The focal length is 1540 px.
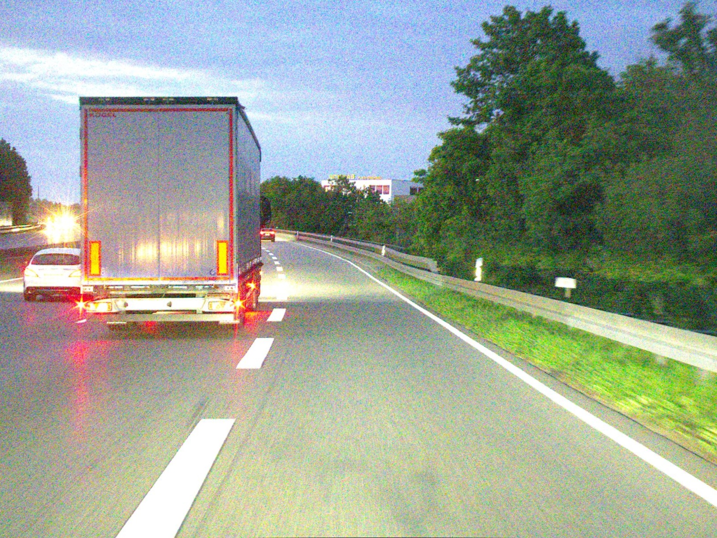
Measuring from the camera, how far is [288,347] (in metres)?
23.0

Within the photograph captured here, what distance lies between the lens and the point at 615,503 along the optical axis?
9127 mm

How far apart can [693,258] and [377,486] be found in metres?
21.7

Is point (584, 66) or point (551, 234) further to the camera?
point (584, 66)

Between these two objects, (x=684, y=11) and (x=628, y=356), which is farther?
(x=684, y=11)

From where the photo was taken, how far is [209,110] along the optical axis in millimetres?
23687

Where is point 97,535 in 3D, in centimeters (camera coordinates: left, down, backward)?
(137, 139, -807)

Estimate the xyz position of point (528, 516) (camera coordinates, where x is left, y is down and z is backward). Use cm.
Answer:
(-96, 139, -870)

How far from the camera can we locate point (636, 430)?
41.8 ft

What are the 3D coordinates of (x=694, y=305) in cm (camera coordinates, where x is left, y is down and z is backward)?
(-594, 64, -2707)

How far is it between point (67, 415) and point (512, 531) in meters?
6.64

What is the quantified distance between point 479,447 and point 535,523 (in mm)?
3237

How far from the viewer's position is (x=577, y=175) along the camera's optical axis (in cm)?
4535

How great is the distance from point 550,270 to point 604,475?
129ft

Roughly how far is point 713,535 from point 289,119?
641 inches

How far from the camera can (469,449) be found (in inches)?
457

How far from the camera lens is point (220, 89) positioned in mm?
23678

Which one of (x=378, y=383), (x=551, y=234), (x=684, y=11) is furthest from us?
(x=551, y=234)

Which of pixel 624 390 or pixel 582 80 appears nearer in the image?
pixel 624 390

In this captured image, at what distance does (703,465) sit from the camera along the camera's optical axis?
10.8 metres

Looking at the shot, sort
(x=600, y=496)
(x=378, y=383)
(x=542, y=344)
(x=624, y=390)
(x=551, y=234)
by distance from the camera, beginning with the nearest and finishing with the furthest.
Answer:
(x=600, y=496) < (x=624, y=390) < (x=378, y=383) < (x=542, y=344) < (x=551, y=234)

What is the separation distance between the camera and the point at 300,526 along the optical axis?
8356 mm

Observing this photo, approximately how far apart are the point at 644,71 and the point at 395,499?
4767cm
